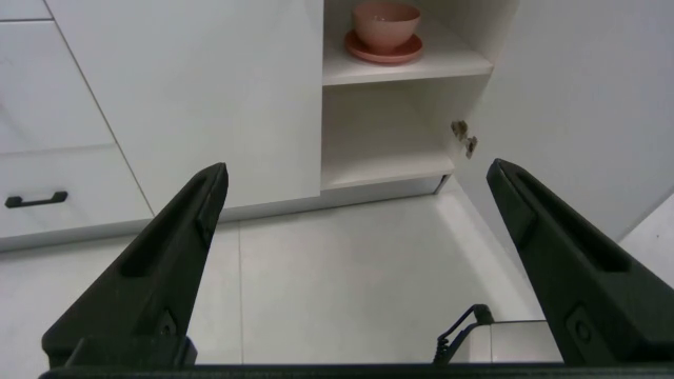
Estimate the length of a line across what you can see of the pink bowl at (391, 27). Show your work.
Actual size ≈ 11.6 cm
Edges: (354, 27), (415, 27)
Apparent size = 415 - 354 = 61 px
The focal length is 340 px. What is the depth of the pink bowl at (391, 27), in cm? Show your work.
Distance from the camera = focal length * actual size / apparent size = 340 * 11.6 / 61 = 64.7 cm
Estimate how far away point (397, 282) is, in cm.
74.9
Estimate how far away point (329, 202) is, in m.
0.868
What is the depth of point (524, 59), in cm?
59.7
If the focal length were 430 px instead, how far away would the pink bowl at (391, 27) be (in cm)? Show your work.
Distance from the camera = focal length * actual size / apparent size = 430 * 11.6 / 61 = 81.8 cm
